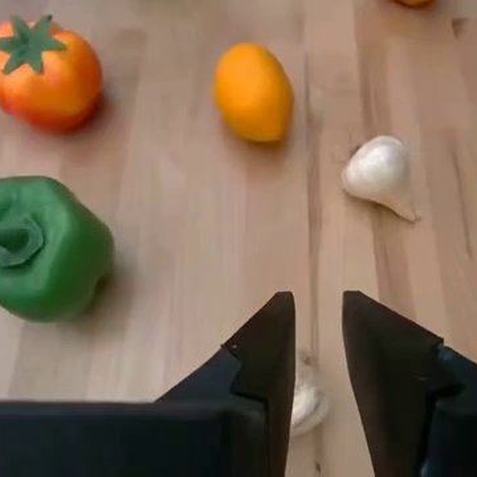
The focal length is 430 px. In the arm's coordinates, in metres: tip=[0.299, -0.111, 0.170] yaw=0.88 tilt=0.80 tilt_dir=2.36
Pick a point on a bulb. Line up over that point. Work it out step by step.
Bulb: at (308, 396)
Spot straight below the gripper: (266, 395)
Error right in the image ≈ 0.024 m
Error up in the image ≈ -0.002 m
Image right, in the arm's axes = (cos(yaw), sin(yaw)) = (cos(0.88), sin(0.88)) = (0.637, 0.771)
Image up, in the arm's axes = (-sin(yaw), cos(yaw)) = (-0.771, 0.637)
Move = error right · image right + error up · image up = 0.024 · (0.637, 0.771) + (-0.002) · (-0.771, 0.637) = (0.017, 0.017) m
Target = tip + move = (0.299, -0.111) + (0.017, 0.017) = (0.316, -0.094) m
Distance to move = √(0.017² + 0.017²) = 0.024 m
Lined up to begin with (within 0.02 m)? 0.024 ≥ 0.02, so no
